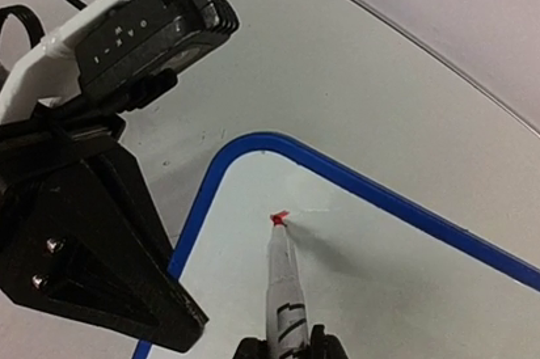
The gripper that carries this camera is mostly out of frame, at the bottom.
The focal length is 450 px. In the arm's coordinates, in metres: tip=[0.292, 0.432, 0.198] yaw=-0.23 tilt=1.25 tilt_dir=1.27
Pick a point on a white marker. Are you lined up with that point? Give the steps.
White marker: pixel (285, 292)
Going straight down, the gripper lands at: (297, 355)
Offset right in the image ~ -0.002 m
Offset up in the image ~ 0.018 m
Image right, in the arm's axes = (cos(yaw), sin(yaw)) = (cos(-0.23), sin(-0.23)) = (0.974, -0.228)
Image up, in the arm's axes = (-sin(yaw), cos(yaw)) = (0.228, 0.974)
Move = offset right * image right + offset up * image up = -0.002 * (0.974, -0.228) + 0.018 * (0.228, 0.974) = (0.002, 0.018) m
New position = tip + move = (0.292, 0.432) + (0.002, 0.018) = (0.294, 0.450) m
Length of the move = sqrt(0.002**2 + 0.018**2) = 0.018 m
Lined up (within 0.02 m)? 0.018 < 0.02, so yes
